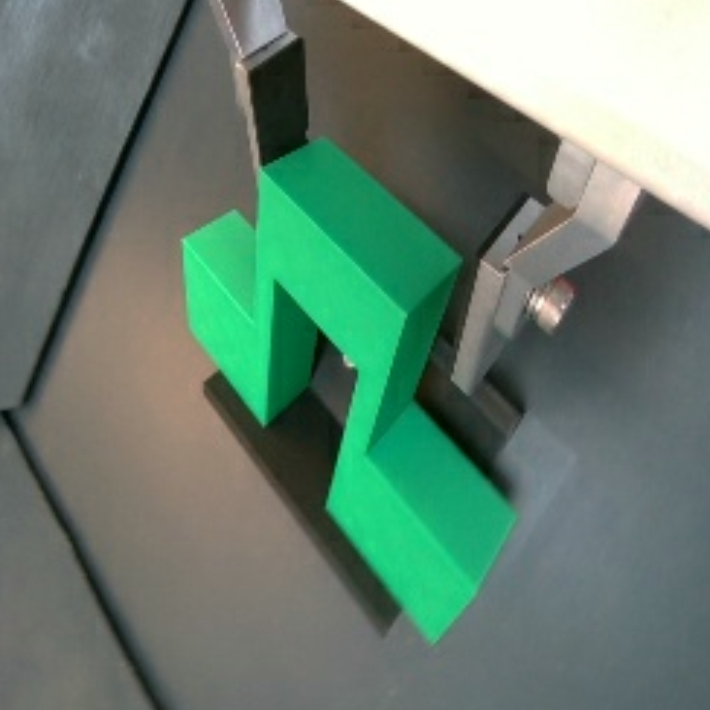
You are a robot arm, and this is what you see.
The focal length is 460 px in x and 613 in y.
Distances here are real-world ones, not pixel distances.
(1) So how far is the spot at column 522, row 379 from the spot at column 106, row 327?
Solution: The distance is about 26.2 cm.
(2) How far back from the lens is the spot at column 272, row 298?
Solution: Somewhere near 16.7 cm.
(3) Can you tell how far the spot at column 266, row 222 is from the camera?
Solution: Looks like 15.1 cm.
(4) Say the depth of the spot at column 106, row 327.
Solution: It's about 30.1 cm away.
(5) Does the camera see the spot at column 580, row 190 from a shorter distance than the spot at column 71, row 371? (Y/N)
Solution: Y
